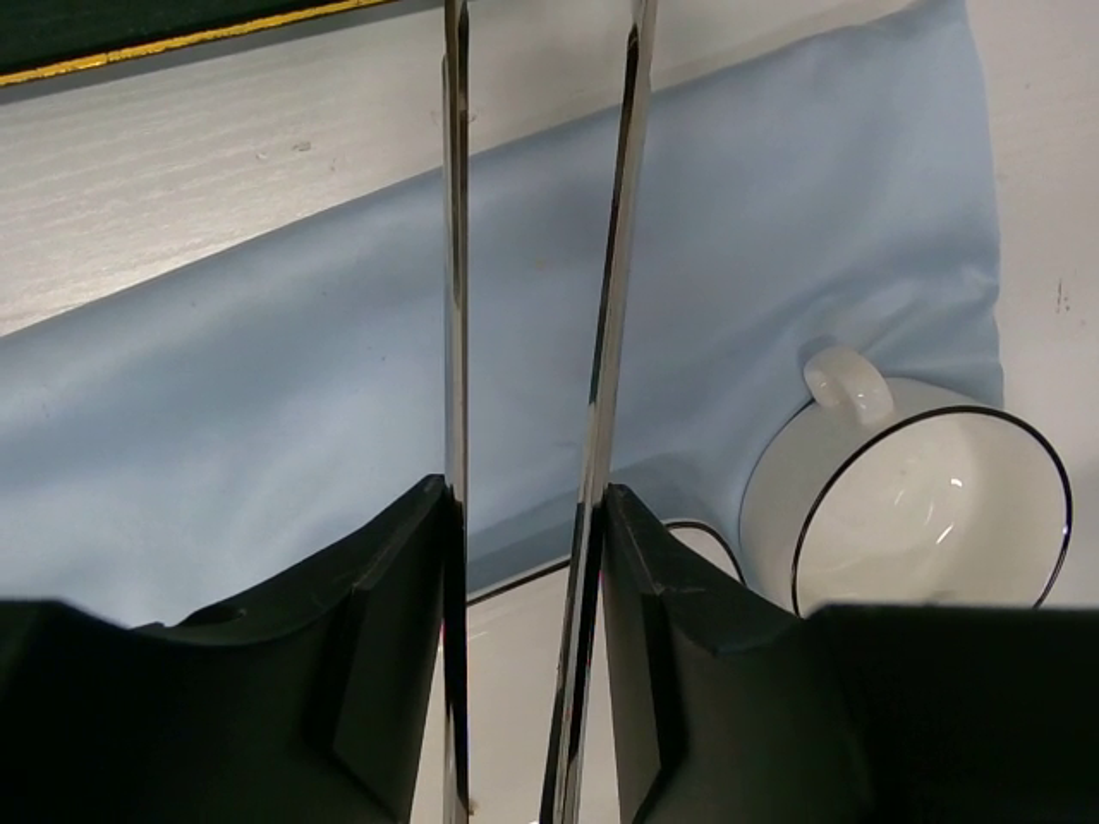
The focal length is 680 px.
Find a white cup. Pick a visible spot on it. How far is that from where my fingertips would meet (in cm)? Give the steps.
Where the fingertips would meet: pixel (521, 493), depth ≈ 14.9 cm
White cup: pixel (902, 490), depth ≈ 26.2 cm
Ahead = object depth − fingertip depth = 26.2 − 14.9 = 11.3 cm
Right of the fingertips ≈ 14.4 cm
Down from the fingertips ≈ 1.1 cm
Total distance = √(ahead² + right² + down²) = √(11.3² + 14.4² + 1.1²) = 18.3 cm
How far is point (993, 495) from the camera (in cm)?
25.2
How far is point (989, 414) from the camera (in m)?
0.218
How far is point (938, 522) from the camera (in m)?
0.268
